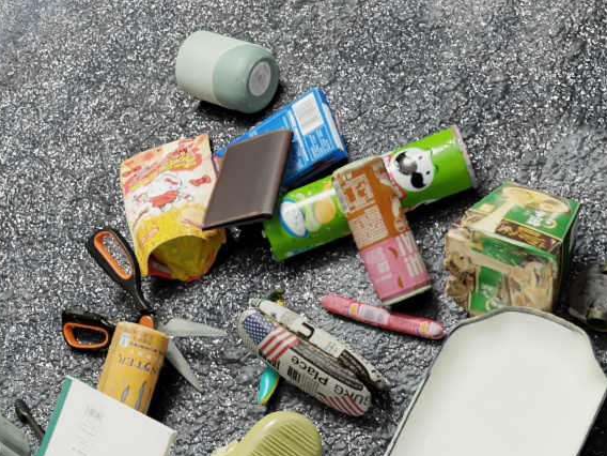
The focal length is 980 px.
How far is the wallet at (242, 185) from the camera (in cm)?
108.5
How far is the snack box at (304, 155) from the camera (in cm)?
112.8
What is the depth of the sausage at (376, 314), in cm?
102.1
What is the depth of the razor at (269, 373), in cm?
104.1
